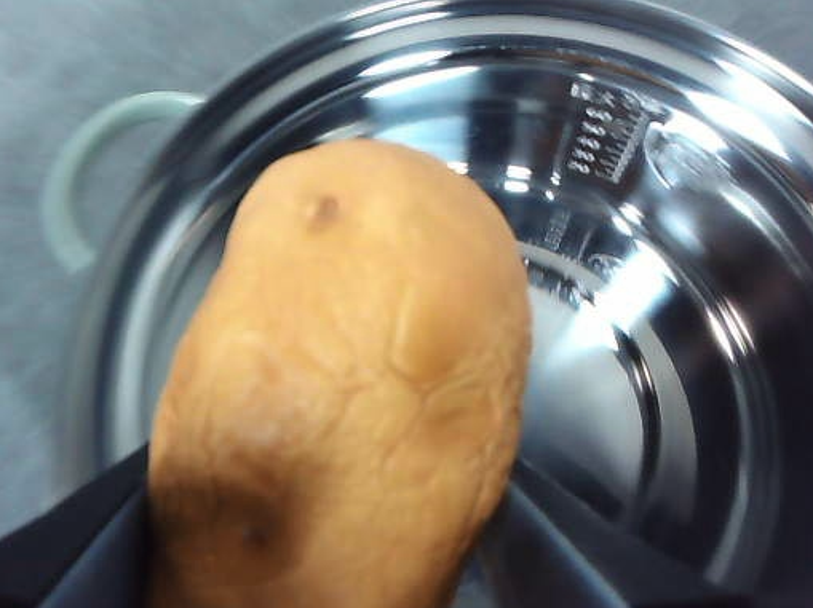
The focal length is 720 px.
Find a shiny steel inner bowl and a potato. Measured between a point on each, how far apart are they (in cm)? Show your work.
Shiny steel inner bowl: pixel (650, 157), depth: about 23.5 cm
Potato: pixel (336, 428), depth: about 8.4 cm
Offset in the image plane: about 12.1 cm
Depth offset = 23.5 - 8.4 = 15.1 cm
Straight-line distance = sqrt(offset in the image plane^2 + depth offset^2) = sqrt(12.1^2 + 15.1^2) = 19.3 cm
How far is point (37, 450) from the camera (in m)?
0.348
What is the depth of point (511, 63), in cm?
23.3
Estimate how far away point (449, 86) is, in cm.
24.2
